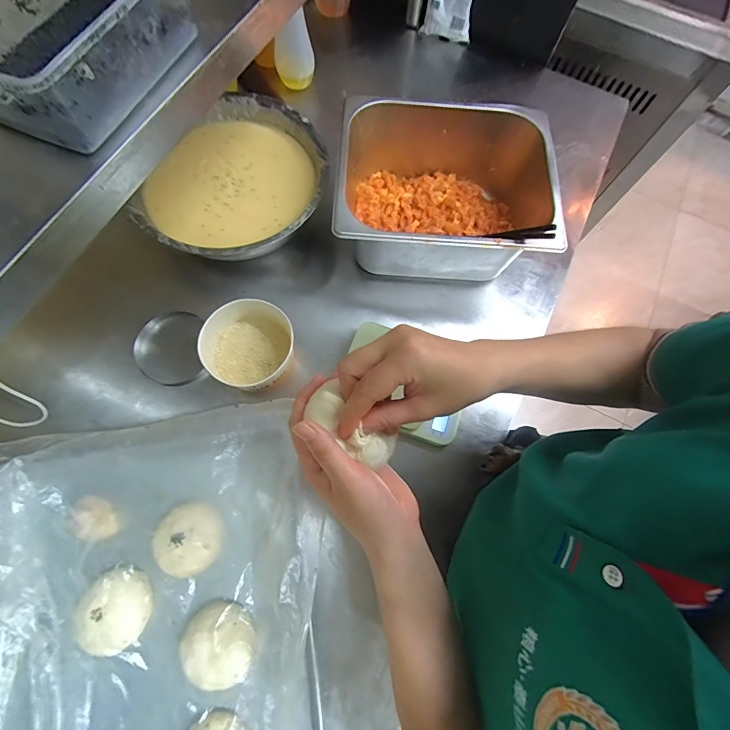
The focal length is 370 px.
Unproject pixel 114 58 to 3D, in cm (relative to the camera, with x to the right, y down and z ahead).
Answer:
(-21.2, -26.0, 30.9)

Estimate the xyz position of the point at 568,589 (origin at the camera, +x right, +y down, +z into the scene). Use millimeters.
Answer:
(117, 129, 210)

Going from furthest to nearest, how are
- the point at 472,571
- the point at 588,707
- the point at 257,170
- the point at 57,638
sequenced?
the point at 257,170 > the point at 57,638 > the point at 472,571 > the point at 588,707

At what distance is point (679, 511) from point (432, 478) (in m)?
0.387

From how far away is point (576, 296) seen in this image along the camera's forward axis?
1.604m

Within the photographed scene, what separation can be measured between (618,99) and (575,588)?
1.043 metres

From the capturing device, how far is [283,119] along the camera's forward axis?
25.28 inches

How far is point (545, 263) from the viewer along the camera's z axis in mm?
657

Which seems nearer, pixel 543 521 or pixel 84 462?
pixel 543 521

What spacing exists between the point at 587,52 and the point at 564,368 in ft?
2.986

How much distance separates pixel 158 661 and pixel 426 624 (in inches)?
14.93

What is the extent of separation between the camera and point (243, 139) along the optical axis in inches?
25.31

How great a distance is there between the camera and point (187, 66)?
380mm

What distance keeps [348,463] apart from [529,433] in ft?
1.153

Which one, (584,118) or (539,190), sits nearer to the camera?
(539,190)

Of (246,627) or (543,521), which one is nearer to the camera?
(543,521)

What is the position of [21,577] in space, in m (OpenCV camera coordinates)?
(-0.415, 0.257, 0.442)

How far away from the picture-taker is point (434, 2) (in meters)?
0.807

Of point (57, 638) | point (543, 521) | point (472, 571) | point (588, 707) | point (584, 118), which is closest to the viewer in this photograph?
point (588, 707)

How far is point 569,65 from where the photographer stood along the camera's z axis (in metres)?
0.847

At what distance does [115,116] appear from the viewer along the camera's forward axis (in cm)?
32.7

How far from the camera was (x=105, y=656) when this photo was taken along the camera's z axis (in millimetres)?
432

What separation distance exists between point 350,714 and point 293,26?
1119 millimetres
